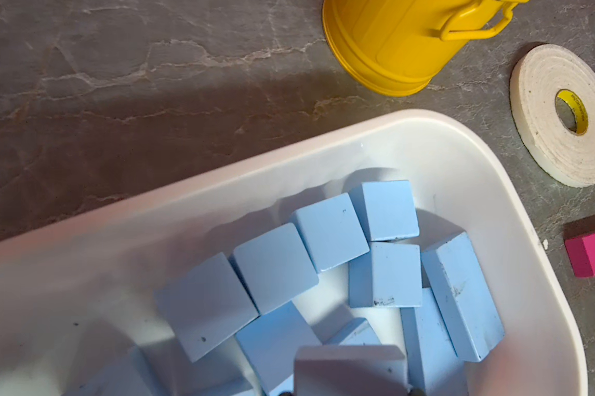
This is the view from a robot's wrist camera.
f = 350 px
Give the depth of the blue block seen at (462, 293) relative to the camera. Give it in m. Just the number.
0.186
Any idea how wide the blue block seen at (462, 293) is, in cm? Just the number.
3.0
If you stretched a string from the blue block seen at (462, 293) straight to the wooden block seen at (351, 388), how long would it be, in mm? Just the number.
119
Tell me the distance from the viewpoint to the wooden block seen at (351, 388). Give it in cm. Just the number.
8.3
